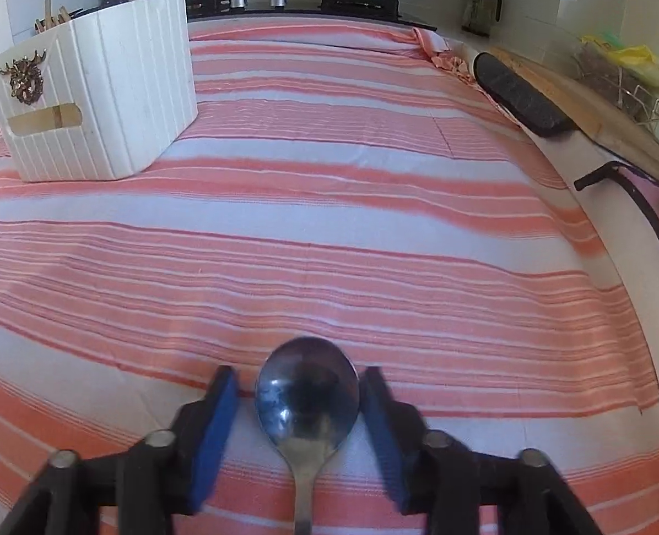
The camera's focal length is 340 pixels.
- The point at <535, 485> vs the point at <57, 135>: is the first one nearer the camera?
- yes
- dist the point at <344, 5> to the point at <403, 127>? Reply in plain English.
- Somewhere around 60.2 centimetres.
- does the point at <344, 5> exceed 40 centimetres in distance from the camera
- yes
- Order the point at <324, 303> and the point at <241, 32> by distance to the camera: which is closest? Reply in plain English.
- The point at <324, 303> is the nearer one.
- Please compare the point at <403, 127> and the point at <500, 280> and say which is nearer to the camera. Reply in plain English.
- I'd say the point at <500, 280>.
